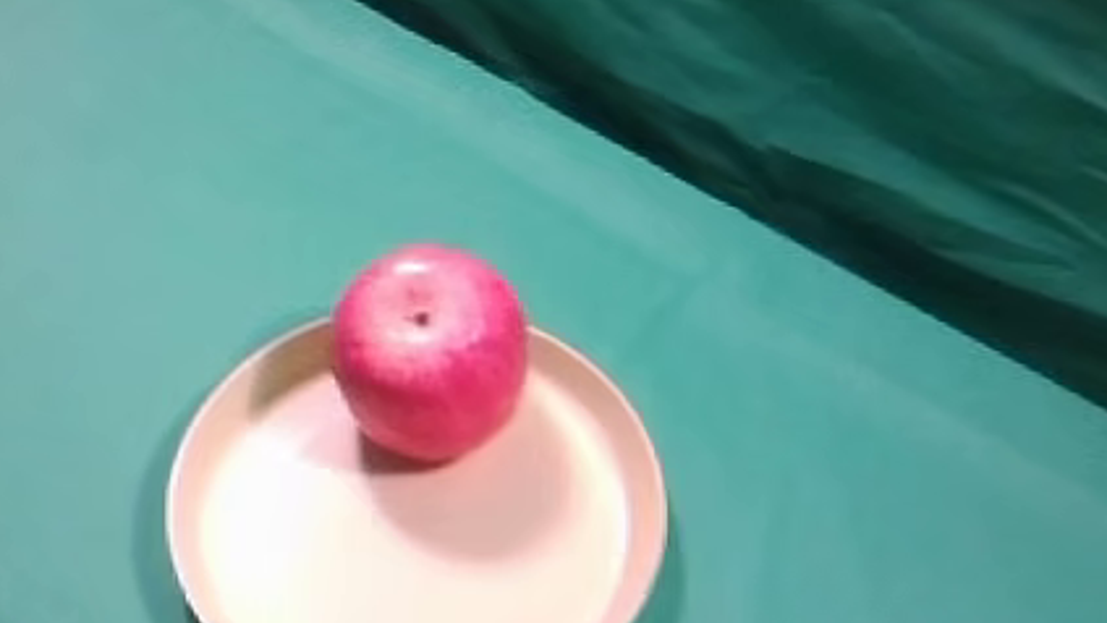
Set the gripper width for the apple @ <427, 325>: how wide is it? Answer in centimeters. 7.0 centimeters.
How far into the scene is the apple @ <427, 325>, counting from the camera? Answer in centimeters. 45.7 centimeters.
